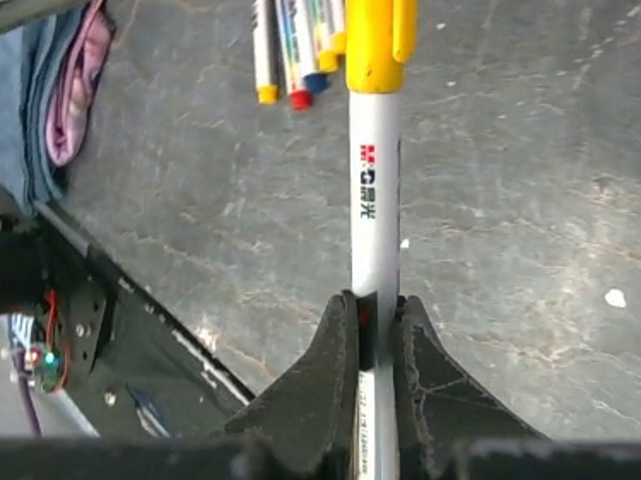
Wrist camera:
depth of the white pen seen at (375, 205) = 13.1 centimetres
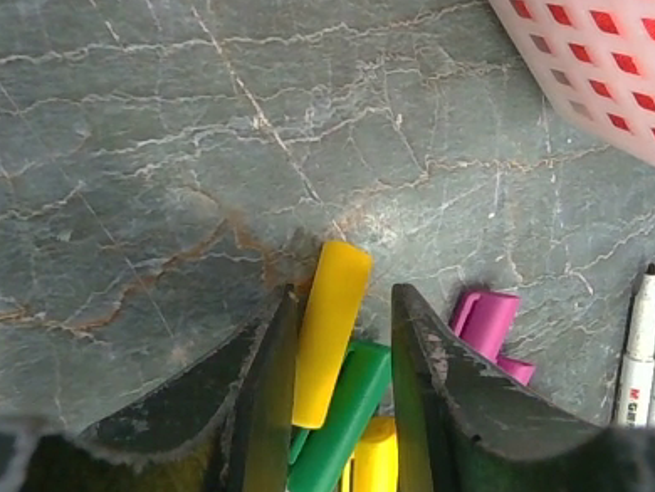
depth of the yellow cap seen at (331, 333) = 14.8 centimetres
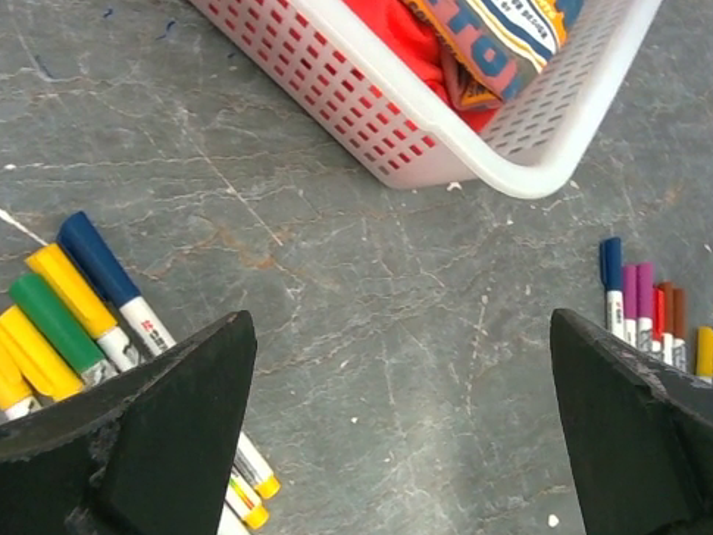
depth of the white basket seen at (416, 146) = 25.6 centimetres
